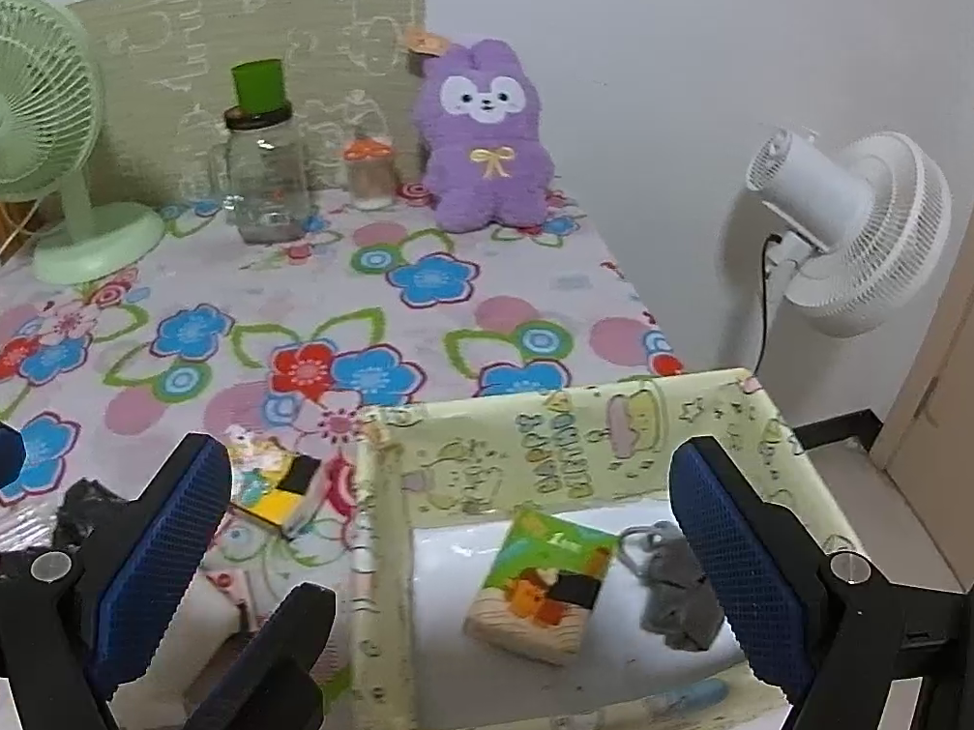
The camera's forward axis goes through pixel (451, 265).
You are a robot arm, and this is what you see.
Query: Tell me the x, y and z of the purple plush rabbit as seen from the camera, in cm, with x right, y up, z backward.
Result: (3.1, 18.0, -60.4)
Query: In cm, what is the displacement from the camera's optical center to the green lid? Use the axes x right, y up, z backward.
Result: (-18.4, 19.2, -53.3)
